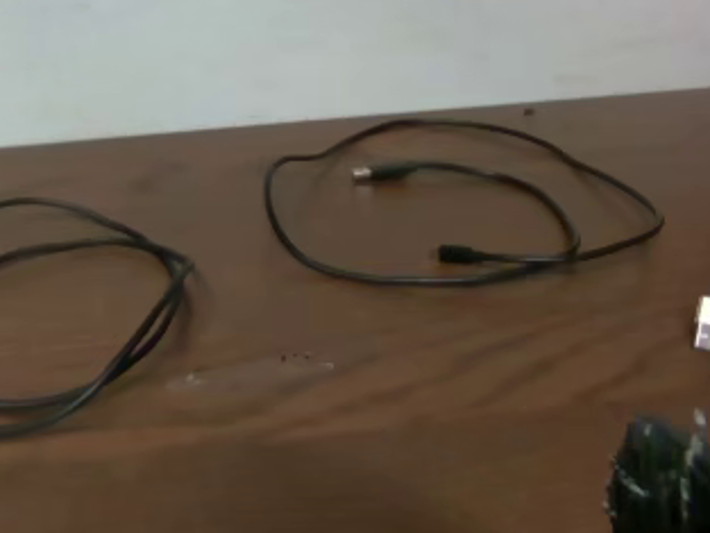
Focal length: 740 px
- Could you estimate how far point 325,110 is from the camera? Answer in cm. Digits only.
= 63.3
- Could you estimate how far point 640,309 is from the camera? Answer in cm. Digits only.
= 42.4
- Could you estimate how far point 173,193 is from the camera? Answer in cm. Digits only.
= 51.0
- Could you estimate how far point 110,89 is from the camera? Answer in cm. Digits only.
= 56.8
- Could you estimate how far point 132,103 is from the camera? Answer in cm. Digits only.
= 57.9
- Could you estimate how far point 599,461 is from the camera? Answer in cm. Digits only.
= 33.1
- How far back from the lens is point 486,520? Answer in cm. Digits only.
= 30.1
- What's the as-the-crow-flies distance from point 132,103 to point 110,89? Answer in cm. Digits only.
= 2.2
